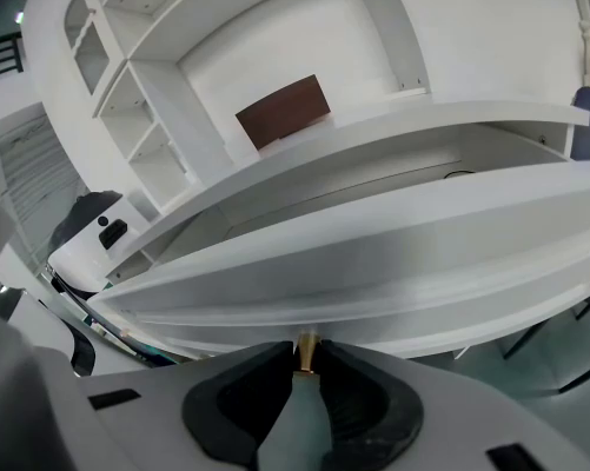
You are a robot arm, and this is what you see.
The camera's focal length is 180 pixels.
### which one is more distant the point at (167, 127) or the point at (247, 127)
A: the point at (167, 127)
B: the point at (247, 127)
A

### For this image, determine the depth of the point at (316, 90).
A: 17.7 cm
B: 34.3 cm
B

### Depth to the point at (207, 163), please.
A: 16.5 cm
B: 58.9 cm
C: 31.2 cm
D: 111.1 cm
B

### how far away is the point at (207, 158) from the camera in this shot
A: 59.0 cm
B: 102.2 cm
A

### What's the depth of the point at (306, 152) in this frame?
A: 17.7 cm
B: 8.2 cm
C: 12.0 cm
C

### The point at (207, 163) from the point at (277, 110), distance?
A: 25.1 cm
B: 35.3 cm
B

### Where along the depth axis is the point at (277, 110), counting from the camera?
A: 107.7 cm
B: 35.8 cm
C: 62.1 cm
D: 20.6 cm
B

